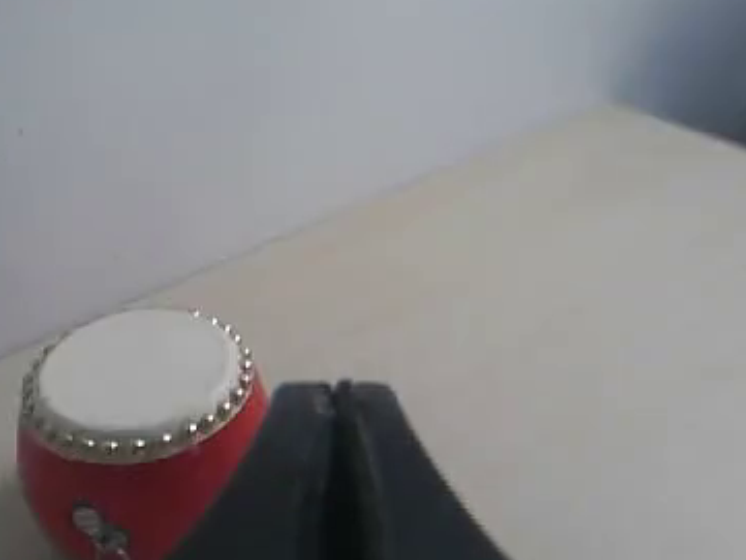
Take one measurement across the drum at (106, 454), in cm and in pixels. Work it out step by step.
Actual span ≈ 14.0 cm
Edges: (44, 531), (216, 319)
Apparent span = √((216 - 44)² + (531 - 319)²) = 273 px
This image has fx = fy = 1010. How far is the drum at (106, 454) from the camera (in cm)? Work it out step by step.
Distance from the camera = focal length × actual span / apparent span = 1010 × 14.0 / 273 = 51.8 cm
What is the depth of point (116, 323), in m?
0.58
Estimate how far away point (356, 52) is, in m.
0.84
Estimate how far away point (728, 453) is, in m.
0.62
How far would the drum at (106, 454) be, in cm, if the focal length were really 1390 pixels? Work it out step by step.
Distance from the camera = focal length × actual span / apparent span = 1390 × 14.0 / 273 = 71.3 cm
